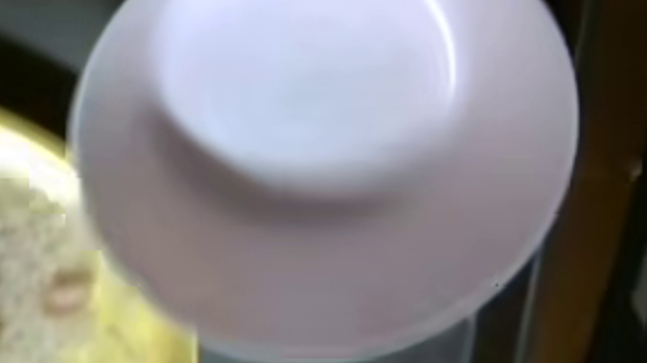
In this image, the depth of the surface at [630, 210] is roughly 25.2 cm.
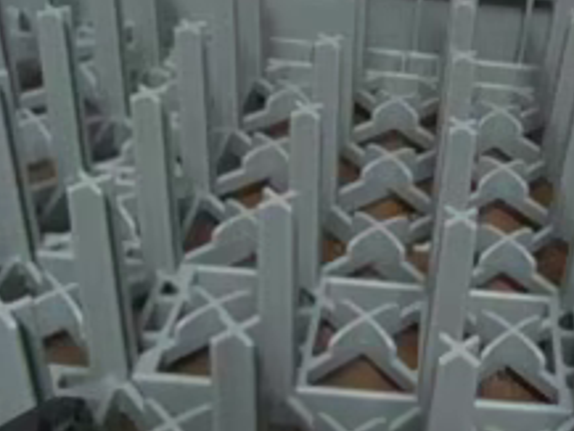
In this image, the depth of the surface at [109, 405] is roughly 30.3 cm.
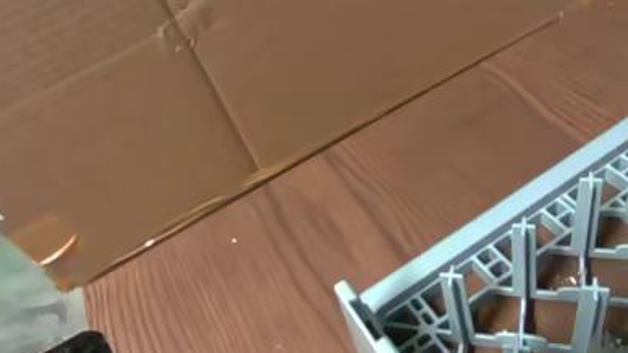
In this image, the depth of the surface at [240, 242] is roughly 48.4 cm.
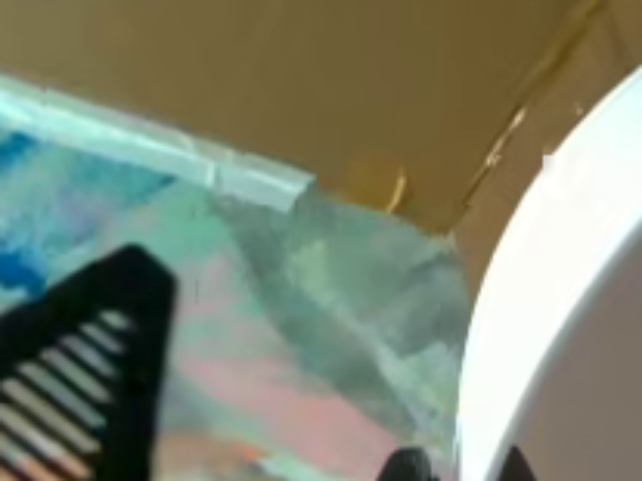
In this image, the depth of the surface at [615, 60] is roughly 55.6 cm.
